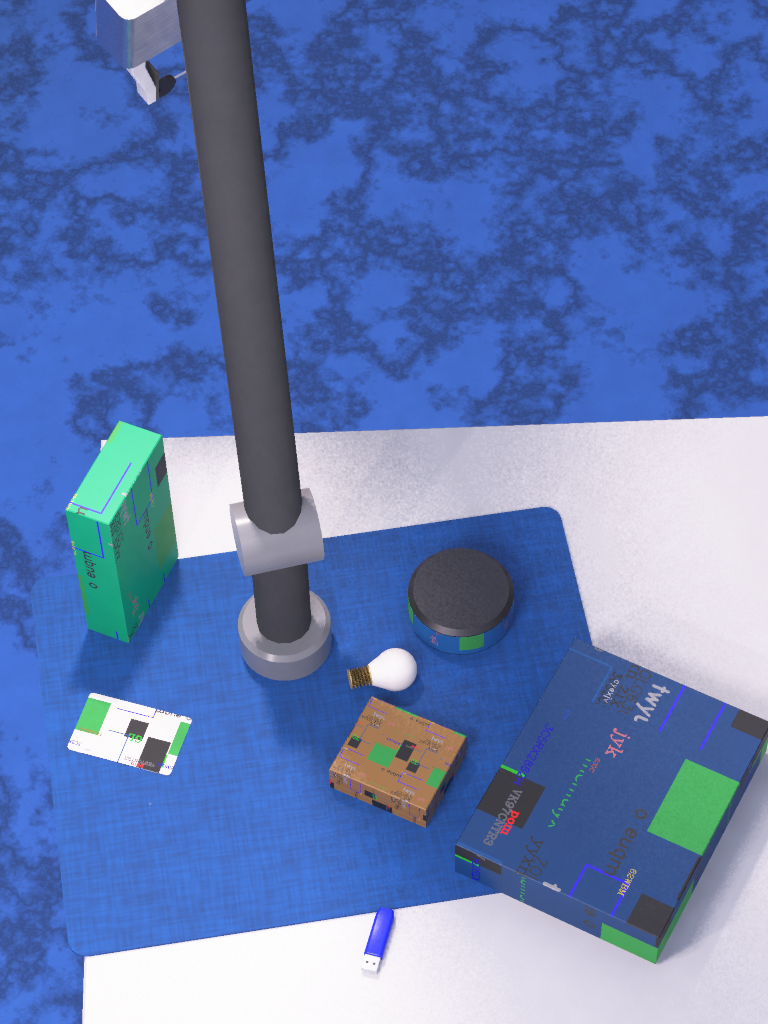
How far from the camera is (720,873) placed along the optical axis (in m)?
2.086

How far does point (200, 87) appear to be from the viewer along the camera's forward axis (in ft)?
5.808

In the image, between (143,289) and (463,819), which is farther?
(143,289)

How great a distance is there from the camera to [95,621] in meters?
2.204

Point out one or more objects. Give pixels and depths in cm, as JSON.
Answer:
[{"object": "box", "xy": [612, 799], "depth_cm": 207.1}, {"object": "card", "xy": [129, 734], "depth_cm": 216.1}]

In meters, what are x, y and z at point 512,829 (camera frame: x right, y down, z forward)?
(0.096, 0.238, 2.058)

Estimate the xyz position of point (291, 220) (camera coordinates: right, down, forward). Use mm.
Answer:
(-125, -395, 3719)

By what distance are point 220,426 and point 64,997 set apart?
808 millimetres

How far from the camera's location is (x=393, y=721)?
2131 mm

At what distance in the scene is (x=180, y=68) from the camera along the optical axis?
12.750 feet

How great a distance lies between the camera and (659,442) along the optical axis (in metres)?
2.321

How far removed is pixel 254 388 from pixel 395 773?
0.343 m

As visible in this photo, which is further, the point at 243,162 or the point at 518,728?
the point at 518,728

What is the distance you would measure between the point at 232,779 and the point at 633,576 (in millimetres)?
373

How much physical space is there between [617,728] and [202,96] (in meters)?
0.622

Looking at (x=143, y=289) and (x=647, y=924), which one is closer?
(x=647, y=924)

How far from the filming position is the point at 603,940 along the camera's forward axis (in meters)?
2.055

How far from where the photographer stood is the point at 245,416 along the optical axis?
1970mm
